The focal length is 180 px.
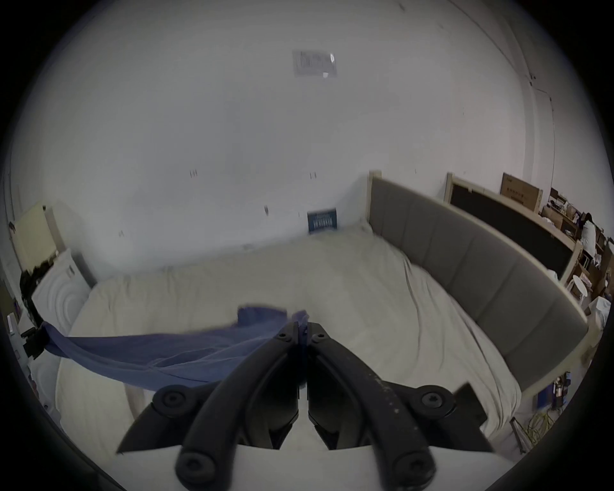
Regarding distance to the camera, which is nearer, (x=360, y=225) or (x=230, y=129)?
(x=230, y=129)

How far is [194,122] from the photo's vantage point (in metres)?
0.612

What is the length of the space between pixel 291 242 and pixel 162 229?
0.747 m

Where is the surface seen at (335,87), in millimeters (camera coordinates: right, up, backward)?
(142, 805, -680)

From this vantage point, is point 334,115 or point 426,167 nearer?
point 334,115

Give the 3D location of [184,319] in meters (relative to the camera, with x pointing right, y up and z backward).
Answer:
(-0.460, -0.274, -0.542)

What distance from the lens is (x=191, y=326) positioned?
1.696ft

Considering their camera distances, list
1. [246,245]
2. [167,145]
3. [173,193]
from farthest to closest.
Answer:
[246,245] → [173,193] → [167,145]

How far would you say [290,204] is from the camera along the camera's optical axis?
956mm

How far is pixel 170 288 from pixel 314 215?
0.850m

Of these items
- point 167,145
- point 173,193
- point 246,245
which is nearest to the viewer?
point 167,145

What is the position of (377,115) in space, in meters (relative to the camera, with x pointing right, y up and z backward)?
(0.393, 0.733, -0.798)

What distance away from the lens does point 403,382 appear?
330 mm

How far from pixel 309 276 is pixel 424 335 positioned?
47.0 cm

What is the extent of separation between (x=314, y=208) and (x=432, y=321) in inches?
31.23

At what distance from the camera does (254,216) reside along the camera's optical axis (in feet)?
3.064

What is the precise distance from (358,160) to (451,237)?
26.03 inches

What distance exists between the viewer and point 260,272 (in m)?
0.761

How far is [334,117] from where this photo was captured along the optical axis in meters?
0.769

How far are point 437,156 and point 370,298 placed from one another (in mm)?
1212

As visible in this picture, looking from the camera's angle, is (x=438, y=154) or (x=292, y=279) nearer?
(x=292, y=279)

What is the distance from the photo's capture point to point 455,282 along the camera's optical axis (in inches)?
17.90

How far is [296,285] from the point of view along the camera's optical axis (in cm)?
67.8
